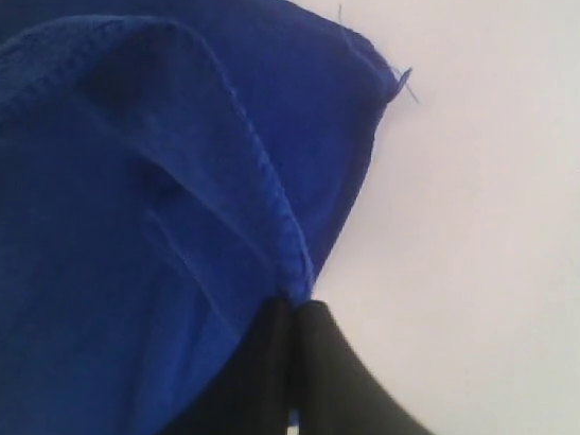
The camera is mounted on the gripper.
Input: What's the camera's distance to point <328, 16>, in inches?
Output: 10.9 inches.
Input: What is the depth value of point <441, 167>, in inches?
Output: 11.0 inches.
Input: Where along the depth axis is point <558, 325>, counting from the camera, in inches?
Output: 11.1 inches.
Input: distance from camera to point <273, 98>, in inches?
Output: 10.9 inches.
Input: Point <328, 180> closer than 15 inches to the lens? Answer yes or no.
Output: Yes.
